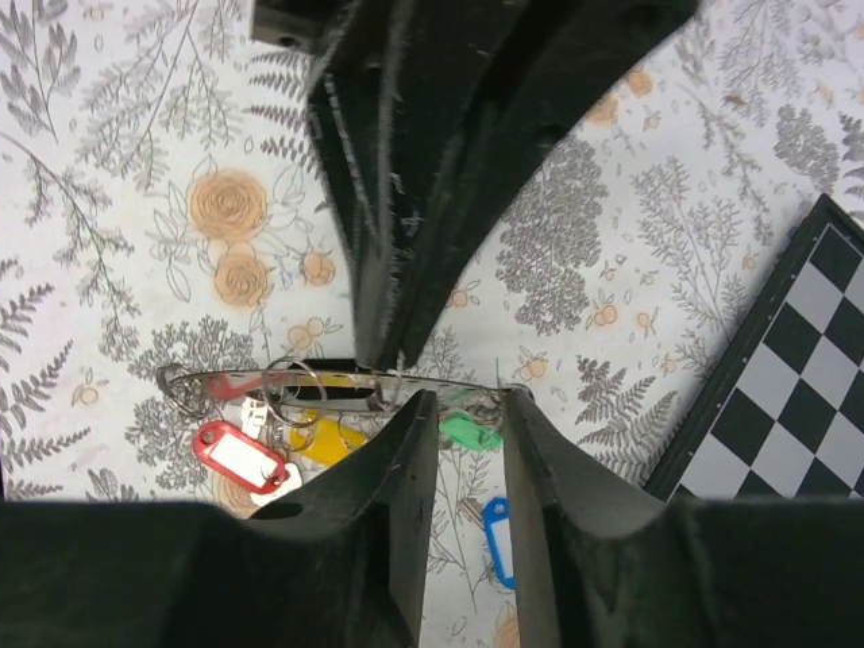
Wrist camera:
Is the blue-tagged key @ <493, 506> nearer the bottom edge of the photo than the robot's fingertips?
yes
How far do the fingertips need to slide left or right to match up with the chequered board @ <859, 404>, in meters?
right 0.256
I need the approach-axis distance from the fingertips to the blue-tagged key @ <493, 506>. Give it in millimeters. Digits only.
50
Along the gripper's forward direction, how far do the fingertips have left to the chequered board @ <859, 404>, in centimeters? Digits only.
12.6
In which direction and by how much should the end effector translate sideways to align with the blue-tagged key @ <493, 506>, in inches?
right 0.5
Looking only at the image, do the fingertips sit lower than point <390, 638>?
no
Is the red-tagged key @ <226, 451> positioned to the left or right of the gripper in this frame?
left
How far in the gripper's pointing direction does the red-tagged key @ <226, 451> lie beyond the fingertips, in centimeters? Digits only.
5.7
